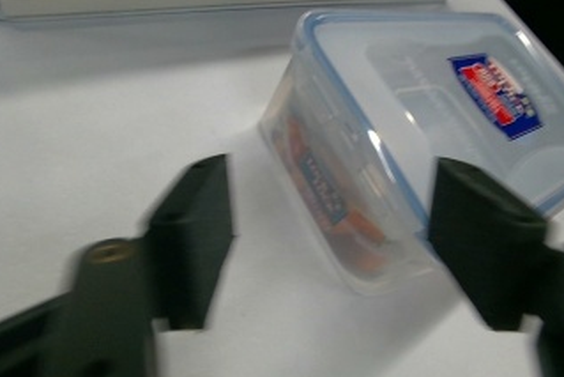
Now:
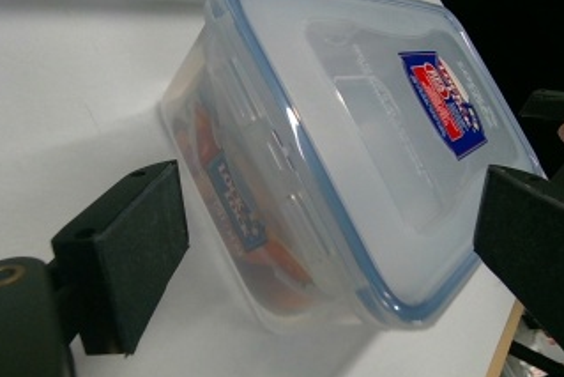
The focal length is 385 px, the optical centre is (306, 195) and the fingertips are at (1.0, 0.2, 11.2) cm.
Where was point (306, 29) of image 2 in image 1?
[366, 50]
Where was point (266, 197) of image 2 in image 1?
[344, 176]
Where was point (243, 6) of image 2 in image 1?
[317, 40]
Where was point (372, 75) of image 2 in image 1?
[423, 78]
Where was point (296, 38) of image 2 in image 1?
[358, 57]
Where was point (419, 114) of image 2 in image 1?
[469, 105]
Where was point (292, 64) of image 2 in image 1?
[357, 76]
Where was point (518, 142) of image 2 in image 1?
out of view
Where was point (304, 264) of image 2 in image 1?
[377, 223]
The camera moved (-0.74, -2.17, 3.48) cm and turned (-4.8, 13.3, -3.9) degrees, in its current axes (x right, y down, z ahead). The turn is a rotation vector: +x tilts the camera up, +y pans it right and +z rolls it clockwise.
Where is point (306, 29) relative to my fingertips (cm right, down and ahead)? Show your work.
In image 1: (366, 50)
Lens distortion: small
With the camera's turn undone = (366, 50) rotated by (4.8, -13.3, 3.9) degrees = (288, 15)
Parallax in x = 288 - 306 = -18 px
Pixels from centre = 288 - 306 = -18 px
Depth = (focal length × move right - pixels from centre × move ahead) / parallax = (385 × (-0.74) - (-18) × 3.48) / (-18) = (-284.9 - (-62.64)) / (-18) = -222.26 / (-18) = 12.3 cm
Right of the camera = (x - centre x) × depth / focal length = (306 - 306) × 12.3 / 385 = 0.0 cm
Down from the camera = (y - centre y) × depth / focal length = (29 - 195) × 12.3 / 385 = -5.3 cm
Offset = (right, down, depth) - fingertips = (0.0, -5.3, 12.3) - (1.0, 0.2, 11.2) = (-1.0, -5.5, 1.1) cm
Would closing now pinch that exact spot? no
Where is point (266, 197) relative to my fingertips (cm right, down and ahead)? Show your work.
In image 1: (344, 176)
Lens distortion: small
With the camera's turn undone = (344, 176) rotated by (4.8, -13.3, 3.9) degrees = (257, 143)
Parallax in y = 143 - 197 = -54 px
Pixels from centre = 143 - 195 = -52 px
Depth = (focal length × move down - pixels from centre × move ahead) / parallax = (385 × (-2.17) - (-52) × 3.48) / (-54) = (-835.45 - (-180.96)) / (-54) = -654.49 / (-54) = 12.1 cm
Right of the camera = (x - centre x) × depth / focal length = (266 - 306) × 12.1 / 385 = -1.3 cm
Down from the camera = (y - centre y) × depth / focal length = (197 - 195) × 12.1 / 385 = 0.1 cm
Offset = (right, down, depth) - fingertips = (-1.3, 0.1, 12.1) - (1.0, 0.2, 11.2) = (-2.3, -0.1, 0.9) cm
Would closing now pinch that exact spot? maybe
